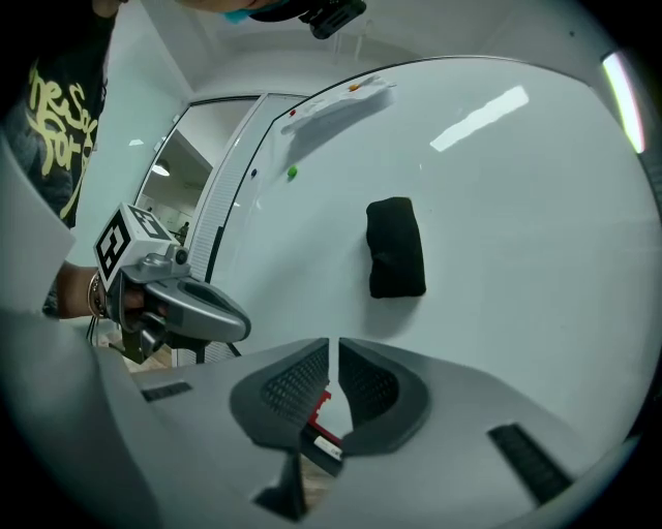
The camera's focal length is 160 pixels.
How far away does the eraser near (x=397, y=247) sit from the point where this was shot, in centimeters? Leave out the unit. 15.1
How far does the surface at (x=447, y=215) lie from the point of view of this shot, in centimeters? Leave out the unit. 13.7
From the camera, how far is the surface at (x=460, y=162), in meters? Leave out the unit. 0.131
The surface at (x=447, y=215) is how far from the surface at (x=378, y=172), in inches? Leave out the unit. 4.3
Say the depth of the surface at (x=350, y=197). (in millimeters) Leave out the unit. 211
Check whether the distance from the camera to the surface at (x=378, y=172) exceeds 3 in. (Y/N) Y
